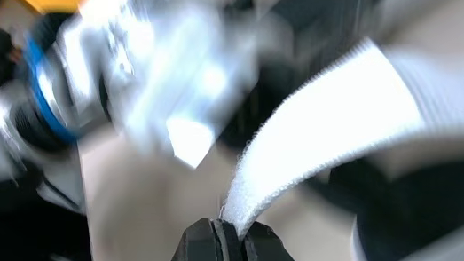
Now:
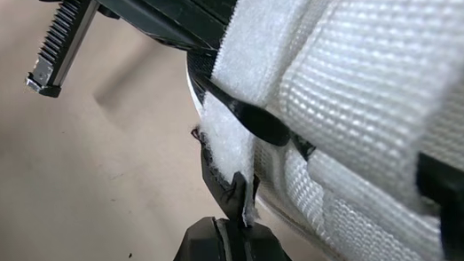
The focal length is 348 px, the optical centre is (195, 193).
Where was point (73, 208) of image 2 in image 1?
out of view
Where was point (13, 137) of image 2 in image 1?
[178, 229]
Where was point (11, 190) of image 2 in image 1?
out of view
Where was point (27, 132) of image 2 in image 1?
hidden
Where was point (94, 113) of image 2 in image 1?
hidden
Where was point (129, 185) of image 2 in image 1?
out of view
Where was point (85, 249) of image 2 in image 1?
out of view
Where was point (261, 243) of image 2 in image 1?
on the gripper
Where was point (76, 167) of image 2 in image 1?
out of view
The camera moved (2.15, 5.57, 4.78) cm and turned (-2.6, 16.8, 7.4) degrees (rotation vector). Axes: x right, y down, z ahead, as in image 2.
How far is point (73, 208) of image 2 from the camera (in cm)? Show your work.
Match in image 1: out of view, so can't triangulate
Depth by eye ≈ 16.8 cm
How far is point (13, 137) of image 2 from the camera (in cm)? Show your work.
Match in image 1: (178, 229)
Lens distortion: small
Corrected for the turn = (178, 229) rotated by (2.6, -16.8, -7.4) degrees = (76, 224)
Shift in y = 224 − 137 = 87 px
Pixels from centre = 224 − 193 = 31 px
Depth = (focal length × move down − pixels from centre × move ahead) / shift = (348 × 5.57 − 31 × 4.78) / 87 = (1938.36 − 148.18) / 87 = 1790.18 / 87 = 20.6 cm
